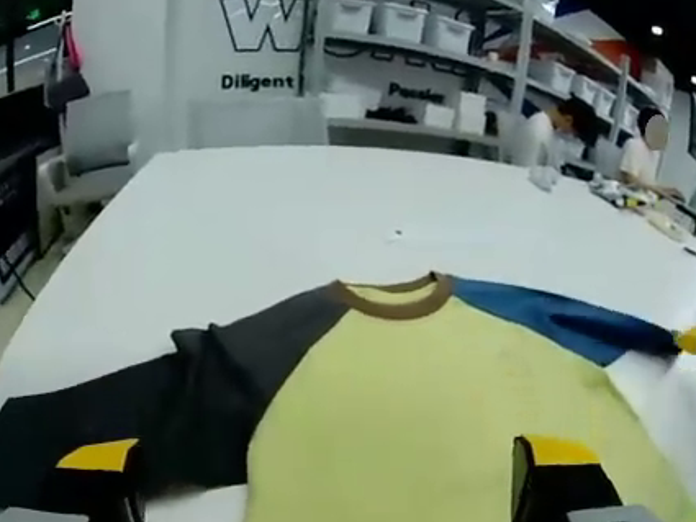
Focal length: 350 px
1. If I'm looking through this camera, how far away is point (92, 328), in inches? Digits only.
10.4
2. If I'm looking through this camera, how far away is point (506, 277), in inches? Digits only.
17.0
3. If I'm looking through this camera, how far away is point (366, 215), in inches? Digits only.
21.8
